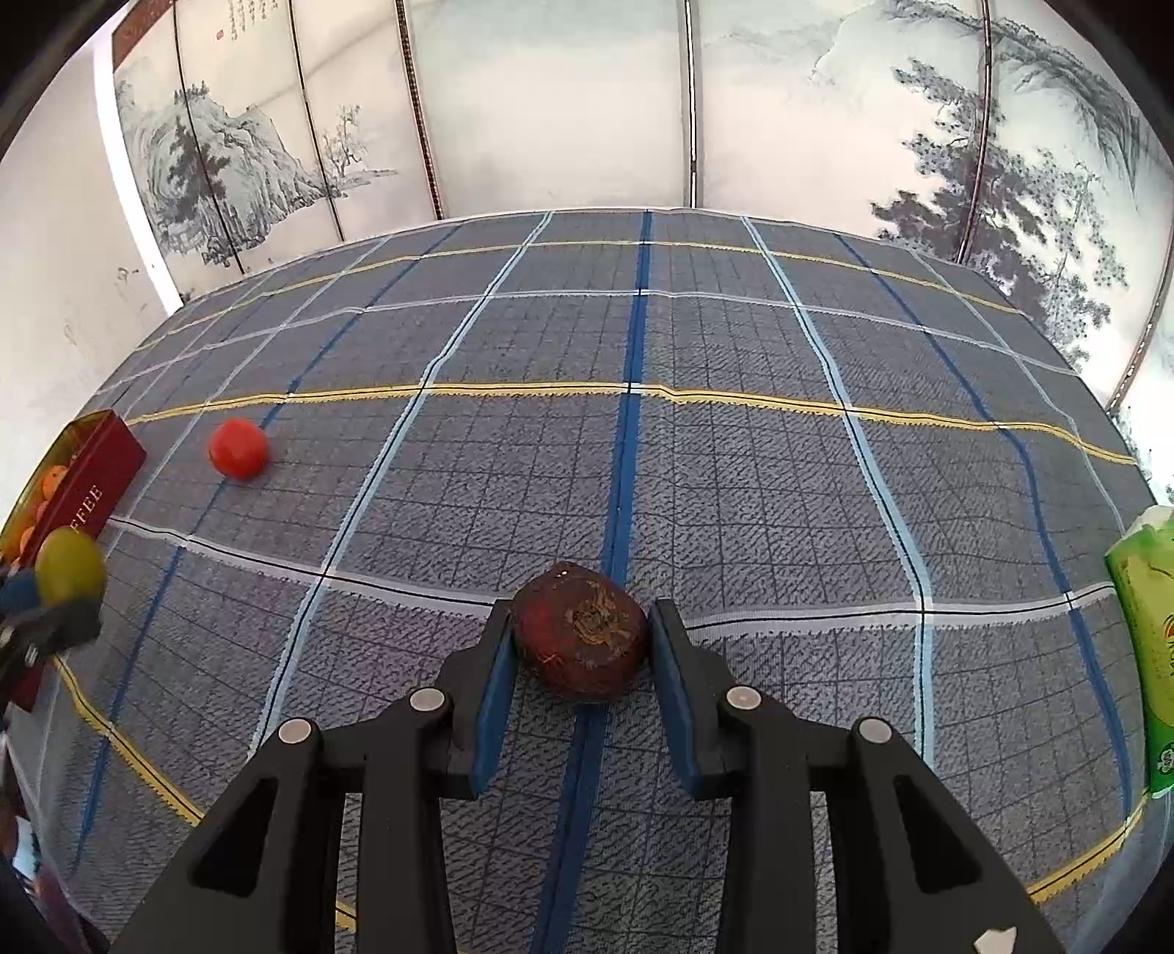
> Which is closest to the camera between the dark brown wrinkled fruit seen at (580,630) and the red fruit seen at (238,445)?
The dark brown wrinkled fruit
> What would you say the width of the dark brown wrinkled fruit seen at (580,630) is, in millimeters?
Around 35 millimeters
